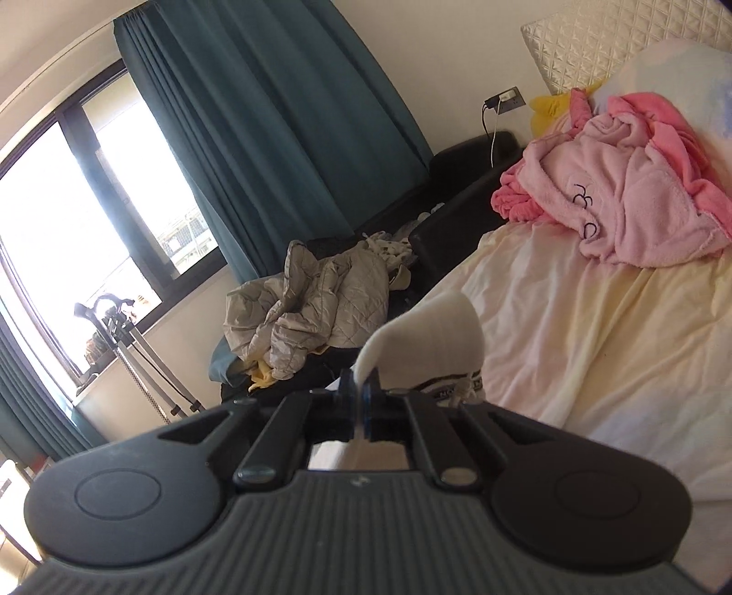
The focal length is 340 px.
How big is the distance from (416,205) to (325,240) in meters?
0.542

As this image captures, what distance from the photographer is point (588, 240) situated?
481 mm

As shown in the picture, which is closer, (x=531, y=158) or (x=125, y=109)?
(x=531, y=158)

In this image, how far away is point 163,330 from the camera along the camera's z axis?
1.471 metres

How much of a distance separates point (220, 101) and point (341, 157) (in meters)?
0.675

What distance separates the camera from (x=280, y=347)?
1.109 m

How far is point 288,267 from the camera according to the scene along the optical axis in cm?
119.9

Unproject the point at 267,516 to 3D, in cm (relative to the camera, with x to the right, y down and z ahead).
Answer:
(-1.5, 3.6, 4.6)

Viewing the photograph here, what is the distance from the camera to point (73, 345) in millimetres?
1433

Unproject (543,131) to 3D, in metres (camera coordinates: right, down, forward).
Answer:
(0.599, -0.532, 0.903)

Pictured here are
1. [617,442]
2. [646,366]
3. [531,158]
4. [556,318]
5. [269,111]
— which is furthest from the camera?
[269,111]

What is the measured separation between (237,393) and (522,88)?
1.632m

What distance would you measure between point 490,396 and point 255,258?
1.256 meters

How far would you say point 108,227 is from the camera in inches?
55.82

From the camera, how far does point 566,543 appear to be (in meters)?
0.035

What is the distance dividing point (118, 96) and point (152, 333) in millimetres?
1334

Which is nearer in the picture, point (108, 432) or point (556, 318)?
point (556, 318)

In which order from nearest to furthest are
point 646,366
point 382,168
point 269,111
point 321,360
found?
1. point 646,366
2. point 321,360
3. point 269,111
4. point 382,168

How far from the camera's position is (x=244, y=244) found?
1.421 m

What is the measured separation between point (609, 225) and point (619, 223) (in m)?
0.041

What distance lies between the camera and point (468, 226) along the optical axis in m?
1.079

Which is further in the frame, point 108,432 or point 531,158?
point 108,432

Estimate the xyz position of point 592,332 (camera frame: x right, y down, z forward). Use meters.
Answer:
(0.280, 0.044, 0.340)
